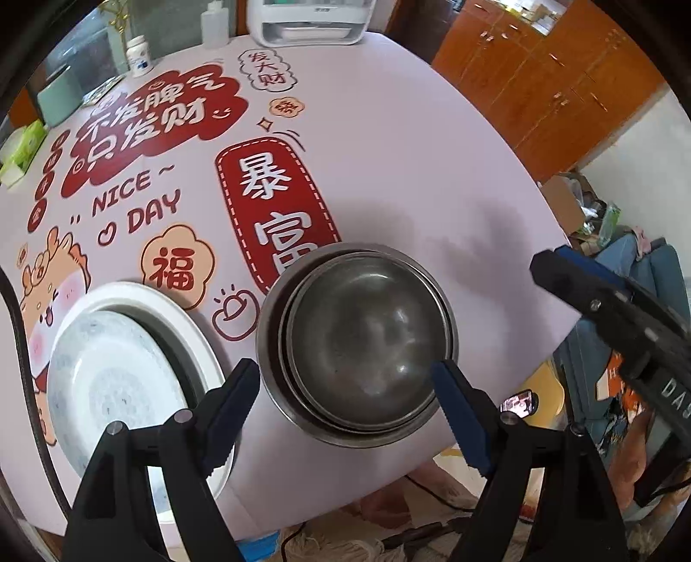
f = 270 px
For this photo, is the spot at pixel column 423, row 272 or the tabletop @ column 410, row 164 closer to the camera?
the spot at pixel column 423, row 272
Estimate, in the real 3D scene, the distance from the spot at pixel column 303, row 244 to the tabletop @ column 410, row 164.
roughly 18.7 cm
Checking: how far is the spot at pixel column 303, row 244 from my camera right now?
roughly 24.8 cm
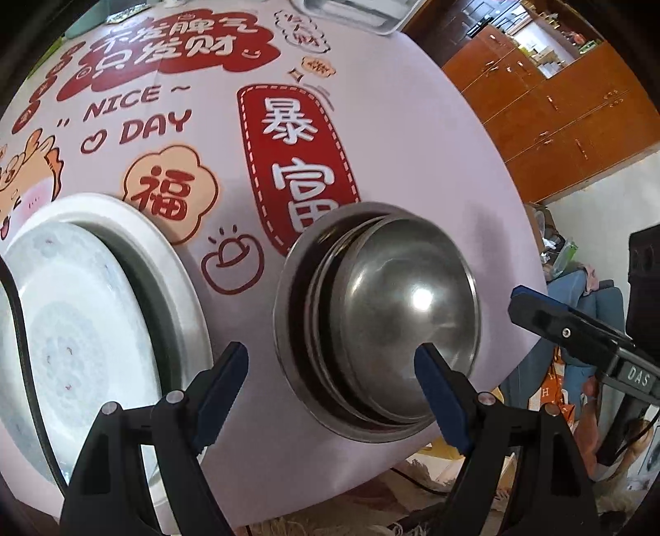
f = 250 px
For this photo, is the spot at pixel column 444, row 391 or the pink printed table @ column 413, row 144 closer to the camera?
the spot at pixel column 444, row 391
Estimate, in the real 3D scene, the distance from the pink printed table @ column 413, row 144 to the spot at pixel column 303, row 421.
roughly 32.2 cm
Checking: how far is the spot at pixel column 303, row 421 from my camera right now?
roughly 15.8 cm
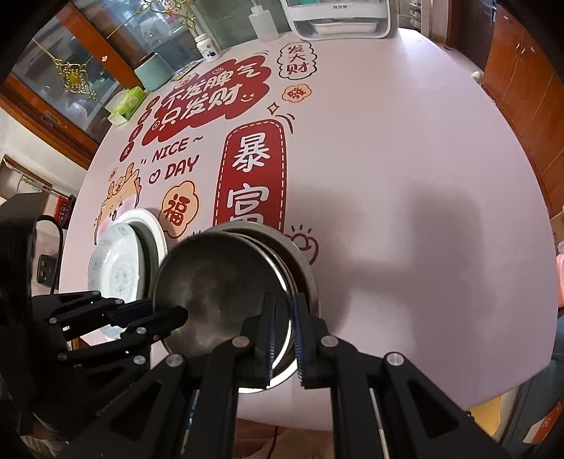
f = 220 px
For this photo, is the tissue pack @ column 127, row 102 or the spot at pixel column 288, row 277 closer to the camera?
the spot at pixel column 288, row 277
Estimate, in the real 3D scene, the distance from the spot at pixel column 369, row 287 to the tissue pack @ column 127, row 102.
roughly 82.2 cm
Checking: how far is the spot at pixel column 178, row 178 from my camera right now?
roughly 30.5 cm
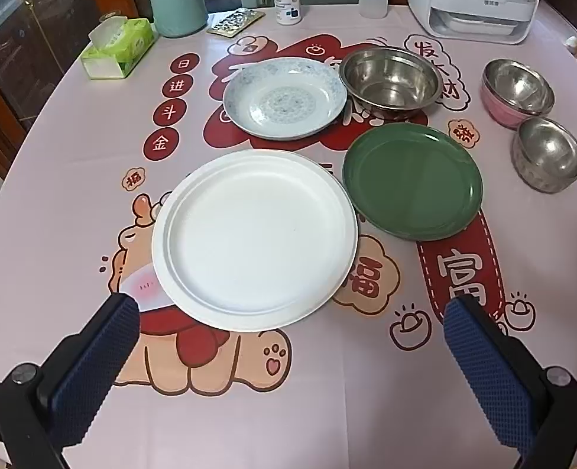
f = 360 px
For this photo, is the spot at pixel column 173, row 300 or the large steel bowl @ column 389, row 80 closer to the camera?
the spot at pixel column 173, row 300
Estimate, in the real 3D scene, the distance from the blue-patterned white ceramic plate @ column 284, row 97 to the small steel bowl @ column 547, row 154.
roughly 39.3 cm
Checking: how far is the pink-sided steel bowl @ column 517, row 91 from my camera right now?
roughly 45.0 cm
